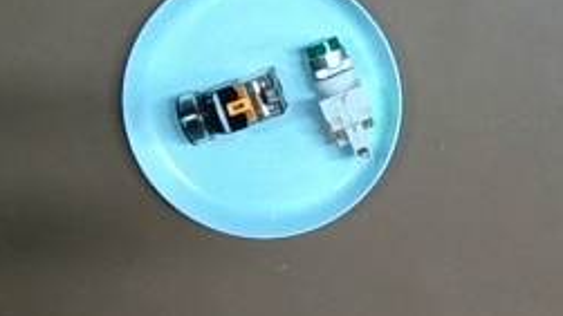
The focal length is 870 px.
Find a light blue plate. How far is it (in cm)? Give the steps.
Location: (268, 182)
Opposite edges: (137, 39), (386, 163)
Apparent span = sqrt((386 - 137)**2 + (163 - 39)**2) = 278 px
Physical span ~ 18.4 cm
Distance from the camera = focal length * physical span / apparent span = 870 * 18.4 / 278 = 57.6 cm
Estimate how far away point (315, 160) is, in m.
0.593
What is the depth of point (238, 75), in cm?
58.5
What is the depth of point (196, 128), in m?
0.569
